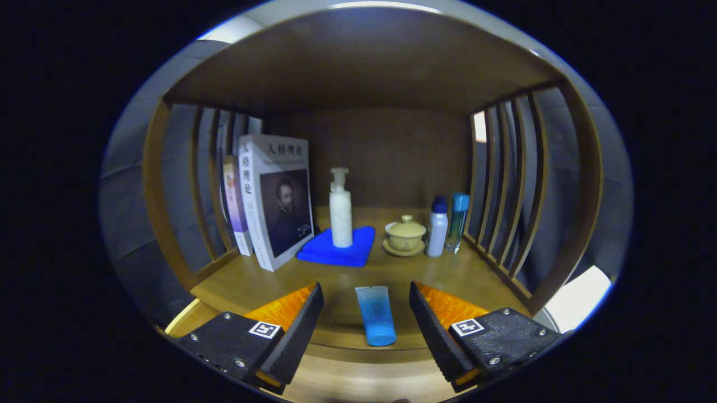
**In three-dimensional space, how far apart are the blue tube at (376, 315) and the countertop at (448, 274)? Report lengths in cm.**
Estimated: 17.3 cm.

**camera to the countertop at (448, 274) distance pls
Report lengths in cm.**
About 28.5 cm.

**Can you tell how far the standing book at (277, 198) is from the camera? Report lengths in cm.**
Roughly 30.5 cm from the viewpoint.

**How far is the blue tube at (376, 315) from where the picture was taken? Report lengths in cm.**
It's roughly 18.1 cm from the lens.

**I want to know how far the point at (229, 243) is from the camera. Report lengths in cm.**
Approximately 31.0 cm.

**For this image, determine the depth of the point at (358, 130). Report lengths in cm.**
Roughly 41.8 cm from the viewpoint.

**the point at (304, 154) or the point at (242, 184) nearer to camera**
The point at (242, 184), it seems.

